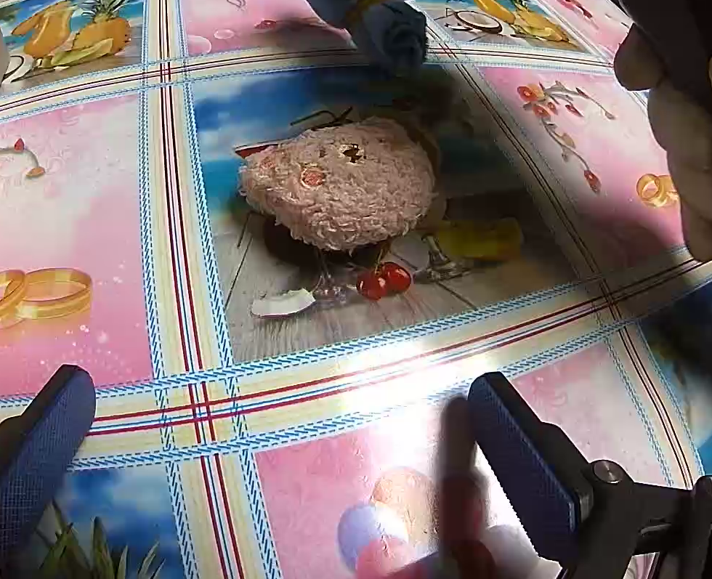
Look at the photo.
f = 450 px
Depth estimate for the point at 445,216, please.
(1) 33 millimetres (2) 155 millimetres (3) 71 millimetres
(2) 155 millimetres
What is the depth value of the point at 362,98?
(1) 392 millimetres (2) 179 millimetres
(2) 179 millimetres
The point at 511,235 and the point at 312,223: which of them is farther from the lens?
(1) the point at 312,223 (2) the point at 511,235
(2) the point at 511,235
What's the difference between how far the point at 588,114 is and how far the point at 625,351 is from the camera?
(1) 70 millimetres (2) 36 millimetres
(1) 70 millimetres
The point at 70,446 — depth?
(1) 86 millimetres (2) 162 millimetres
(1) 86 millimetres
